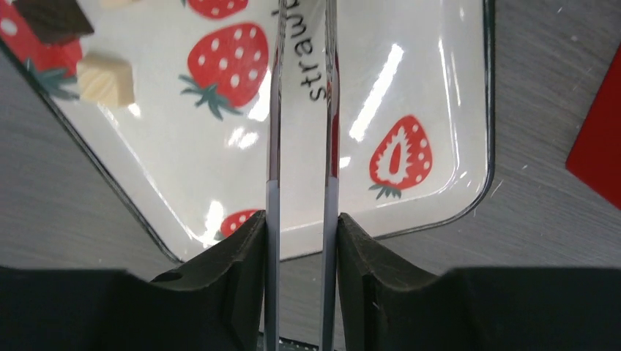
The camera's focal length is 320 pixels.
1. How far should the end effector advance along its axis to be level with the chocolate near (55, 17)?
9.4 cm.
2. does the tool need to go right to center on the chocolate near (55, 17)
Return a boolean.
False
